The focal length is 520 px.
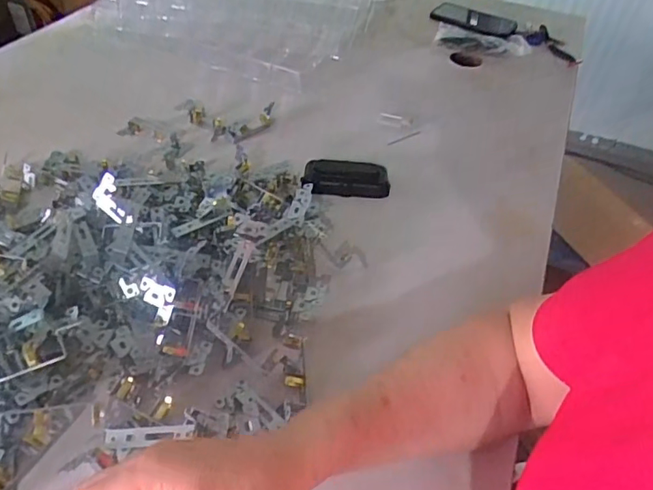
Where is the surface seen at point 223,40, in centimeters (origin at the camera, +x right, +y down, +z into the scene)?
(-16.9, -33.7, 85.6)

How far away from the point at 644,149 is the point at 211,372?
2.214 m

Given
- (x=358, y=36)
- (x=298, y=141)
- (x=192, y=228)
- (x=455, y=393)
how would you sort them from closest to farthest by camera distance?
1. (x=455, y=393)
2. (x=192, y=228)
3. (x=298, y=141)
4. (x=358, y=36)

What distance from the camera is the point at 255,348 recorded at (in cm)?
48.3

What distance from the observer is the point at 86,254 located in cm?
49.6

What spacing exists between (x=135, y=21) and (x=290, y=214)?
0.512 meters

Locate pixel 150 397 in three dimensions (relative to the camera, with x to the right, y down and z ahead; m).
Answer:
(-0.148, 0.129, 0.438)

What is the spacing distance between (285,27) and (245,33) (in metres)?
0.070

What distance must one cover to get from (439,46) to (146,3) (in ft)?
1.760

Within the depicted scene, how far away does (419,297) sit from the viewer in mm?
549

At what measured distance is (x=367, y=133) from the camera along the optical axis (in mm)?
763

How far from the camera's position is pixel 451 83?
2.893 ft

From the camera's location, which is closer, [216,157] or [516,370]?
[516,370]

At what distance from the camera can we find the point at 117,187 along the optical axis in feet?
1.874

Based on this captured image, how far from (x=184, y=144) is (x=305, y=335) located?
36.6 cm

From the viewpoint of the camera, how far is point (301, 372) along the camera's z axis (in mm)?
453

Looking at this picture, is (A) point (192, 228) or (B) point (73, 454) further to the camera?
(A) point (192, 228)

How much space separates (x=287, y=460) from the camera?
0.293m

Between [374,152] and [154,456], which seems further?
[374,152]

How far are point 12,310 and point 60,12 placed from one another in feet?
8.043

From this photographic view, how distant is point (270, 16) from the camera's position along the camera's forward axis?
819 mm

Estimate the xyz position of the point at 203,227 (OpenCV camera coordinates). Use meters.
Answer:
(-0.127, -0.018, 0.532)

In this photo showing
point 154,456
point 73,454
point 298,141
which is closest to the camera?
point 154,456
